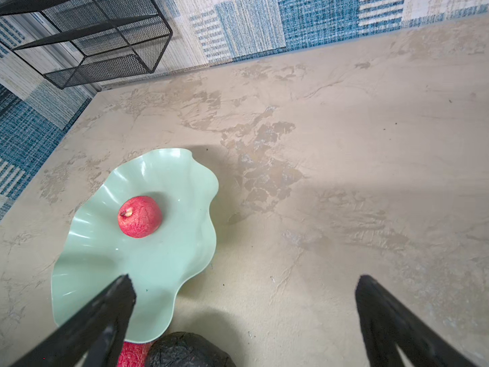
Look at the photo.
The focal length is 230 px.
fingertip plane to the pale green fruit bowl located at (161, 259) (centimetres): 16.0
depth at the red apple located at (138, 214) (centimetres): 30.9
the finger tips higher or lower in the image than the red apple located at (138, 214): lower
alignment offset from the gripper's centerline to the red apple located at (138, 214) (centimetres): left: 14.0, down: 11.1
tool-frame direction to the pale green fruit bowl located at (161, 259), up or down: down
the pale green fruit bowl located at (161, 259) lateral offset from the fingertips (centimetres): left: 11.0
